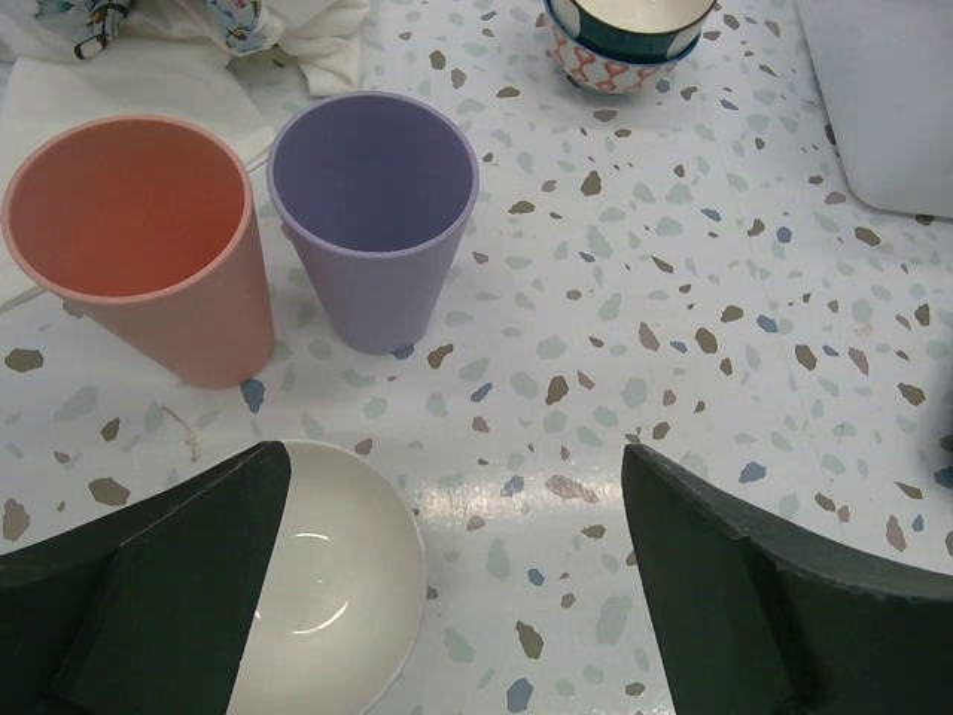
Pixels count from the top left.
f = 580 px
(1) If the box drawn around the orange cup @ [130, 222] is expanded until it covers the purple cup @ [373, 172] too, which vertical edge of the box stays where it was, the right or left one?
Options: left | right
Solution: left
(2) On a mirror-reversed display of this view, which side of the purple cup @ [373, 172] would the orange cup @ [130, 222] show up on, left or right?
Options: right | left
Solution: right
